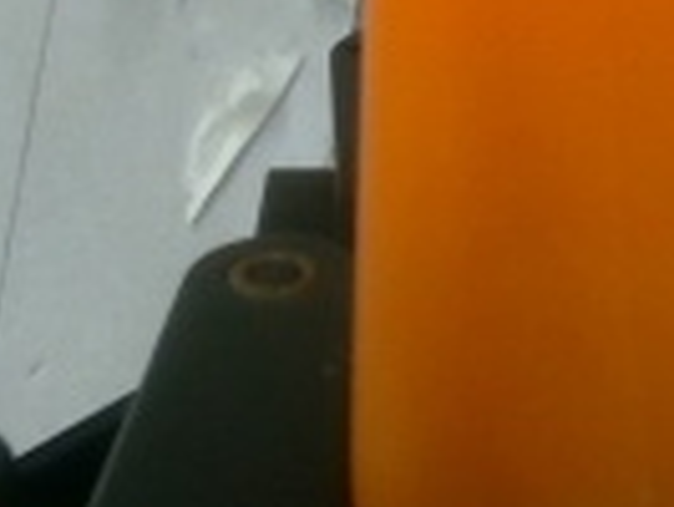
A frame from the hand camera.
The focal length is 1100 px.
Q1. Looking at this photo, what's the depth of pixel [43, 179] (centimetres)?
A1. 19.1 centimetres

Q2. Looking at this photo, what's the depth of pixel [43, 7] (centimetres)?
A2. 19.1 centimetres

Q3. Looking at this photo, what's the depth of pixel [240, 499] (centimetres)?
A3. 6.6 centimetres

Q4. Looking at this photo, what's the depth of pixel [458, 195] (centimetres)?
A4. 6.7 centimetres

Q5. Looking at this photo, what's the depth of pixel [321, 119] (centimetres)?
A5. 18.9 centimetres

